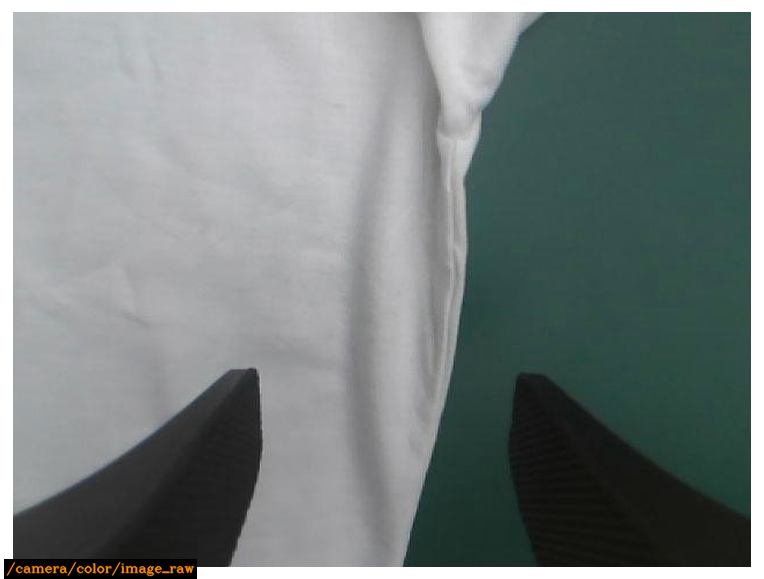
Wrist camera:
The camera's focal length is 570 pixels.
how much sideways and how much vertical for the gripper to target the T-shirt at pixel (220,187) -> Move 2.1 inches to the left and 1.2 inches up to align with the T-shirt at pixel (220,187).
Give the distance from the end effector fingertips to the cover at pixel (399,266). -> 2.9 inches in a straight line.
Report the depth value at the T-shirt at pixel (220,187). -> Roughly 7.2 inches from the viewpoint.
